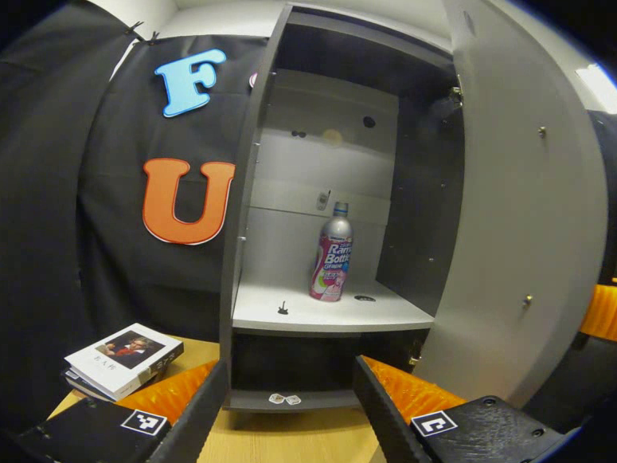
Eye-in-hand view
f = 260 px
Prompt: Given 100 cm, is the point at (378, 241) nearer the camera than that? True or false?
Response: true

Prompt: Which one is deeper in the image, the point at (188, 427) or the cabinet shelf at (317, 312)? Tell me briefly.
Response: The cabinet shelf at (317, 312) is more distant.

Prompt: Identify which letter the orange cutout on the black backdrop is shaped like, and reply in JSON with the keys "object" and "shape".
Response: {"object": "orange cutout", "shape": "letter U"}

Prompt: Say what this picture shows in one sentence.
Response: The picture shows a gripper's view of an open cabinet with a bottle on its shelf, beside a black backdrop with large colourful letters and a stack of books.

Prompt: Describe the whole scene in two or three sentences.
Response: A tall, dark-framed cabinet stands with its grey door open, and a pink and silver bottle sits on a white shelf inside. To the left, a blue letter F and an orange letter U hang on a black covering, with a small stack of books below them. Orange and black gripper parts with black-and-white square markers show along the bottom of the view.

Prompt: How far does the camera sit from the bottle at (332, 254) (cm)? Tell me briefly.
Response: About 43.9 cm.

